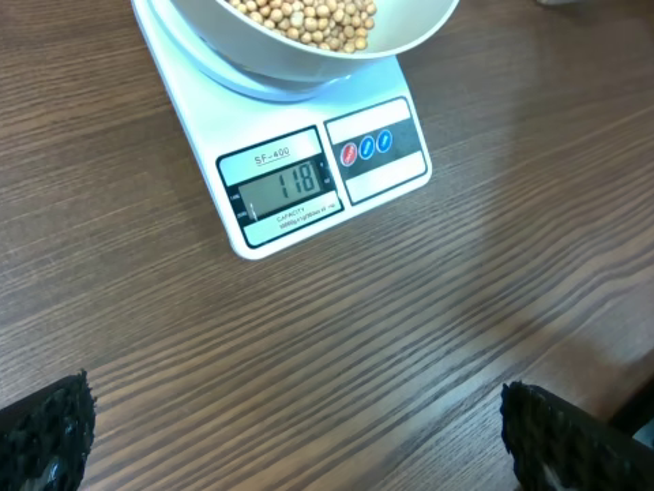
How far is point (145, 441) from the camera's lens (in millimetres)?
233

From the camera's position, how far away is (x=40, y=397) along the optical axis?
0.254ft

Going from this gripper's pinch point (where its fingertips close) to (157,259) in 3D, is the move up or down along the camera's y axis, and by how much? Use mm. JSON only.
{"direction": "up", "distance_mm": 26}

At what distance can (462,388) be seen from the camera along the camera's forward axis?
0.323m

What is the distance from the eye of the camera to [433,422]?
0.310m

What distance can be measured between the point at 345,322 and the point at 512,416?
0.192 meters

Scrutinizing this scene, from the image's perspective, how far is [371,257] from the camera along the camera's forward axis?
301 mm

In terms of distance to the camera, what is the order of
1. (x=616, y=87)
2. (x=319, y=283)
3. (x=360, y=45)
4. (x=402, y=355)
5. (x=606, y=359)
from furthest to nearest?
(x=616, y=87) > (x=606, y=359) > (x=402, y=355) > (x=319, y=283) > (x=360, y=45)

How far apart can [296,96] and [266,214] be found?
2.76 inches

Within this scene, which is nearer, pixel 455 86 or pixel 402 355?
pixel 402 355

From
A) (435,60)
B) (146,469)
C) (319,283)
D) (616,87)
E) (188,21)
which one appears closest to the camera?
(188,21)

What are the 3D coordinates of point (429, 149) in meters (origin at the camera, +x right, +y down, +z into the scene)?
(0.076, -0.071, 0.331)

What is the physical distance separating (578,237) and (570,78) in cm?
14.5

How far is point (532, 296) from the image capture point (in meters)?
0.360

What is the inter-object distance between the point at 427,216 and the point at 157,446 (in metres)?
0.228

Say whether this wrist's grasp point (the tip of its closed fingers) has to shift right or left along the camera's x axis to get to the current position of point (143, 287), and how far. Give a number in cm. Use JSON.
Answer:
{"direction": "left", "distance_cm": 9.6}

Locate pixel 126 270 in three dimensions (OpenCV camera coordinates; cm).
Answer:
(-11.0, 1.4, 23.7)

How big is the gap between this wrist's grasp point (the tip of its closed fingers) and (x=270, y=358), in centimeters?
17.6

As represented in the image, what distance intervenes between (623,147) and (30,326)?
0.498m

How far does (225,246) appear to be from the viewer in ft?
0.856

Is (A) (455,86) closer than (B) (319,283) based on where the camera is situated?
No

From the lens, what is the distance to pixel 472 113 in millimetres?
352

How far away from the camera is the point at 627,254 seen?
41.5 cm

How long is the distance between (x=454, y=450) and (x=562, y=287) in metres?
0.165

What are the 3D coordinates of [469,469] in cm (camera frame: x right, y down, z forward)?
(10.2, 16.1, 31.9)

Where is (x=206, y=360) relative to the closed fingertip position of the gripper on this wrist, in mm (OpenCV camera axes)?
(-64, 32, 155)

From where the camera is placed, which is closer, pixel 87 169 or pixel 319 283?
pixel 87 169
